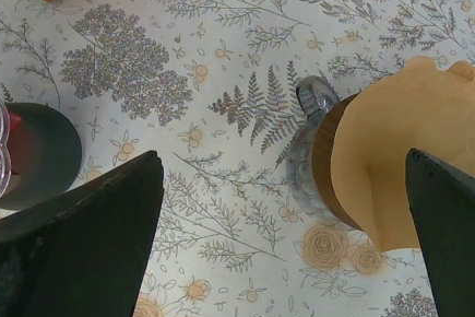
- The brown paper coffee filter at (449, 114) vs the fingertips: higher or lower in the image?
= higher
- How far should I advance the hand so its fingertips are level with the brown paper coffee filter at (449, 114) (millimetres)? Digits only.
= 64
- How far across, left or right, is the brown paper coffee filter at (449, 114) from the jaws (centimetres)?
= 8.9 to the right
